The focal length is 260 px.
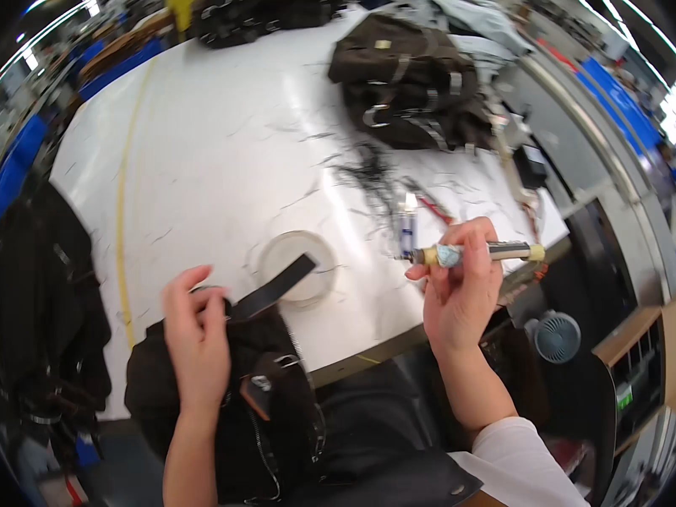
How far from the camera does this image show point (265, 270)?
29.1 cm

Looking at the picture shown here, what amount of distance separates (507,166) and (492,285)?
0.343 meters

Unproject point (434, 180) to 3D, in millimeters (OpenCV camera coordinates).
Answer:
(153, -117, 382)

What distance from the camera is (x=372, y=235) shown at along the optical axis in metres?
0.352

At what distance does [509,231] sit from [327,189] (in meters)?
0.301

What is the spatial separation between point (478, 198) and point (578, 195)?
38.5 cm

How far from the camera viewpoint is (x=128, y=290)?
12.11 inches

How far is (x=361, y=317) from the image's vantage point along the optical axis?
0.316m

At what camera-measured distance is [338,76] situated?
0.346m

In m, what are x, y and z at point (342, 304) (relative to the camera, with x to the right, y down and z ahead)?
(0.005, 0.064, 0.319)

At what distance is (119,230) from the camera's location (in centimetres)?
33.5

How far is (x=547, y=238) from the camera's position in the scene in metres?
0.346

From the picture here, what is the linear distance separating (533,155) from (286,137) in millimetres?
430

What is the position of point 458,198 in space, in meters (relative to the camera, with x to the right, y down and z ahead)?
(0.191, -0.087, 0.375)

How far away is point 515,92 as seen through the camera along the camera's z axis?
0.552 m

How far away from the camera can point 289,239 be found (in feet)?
0.983
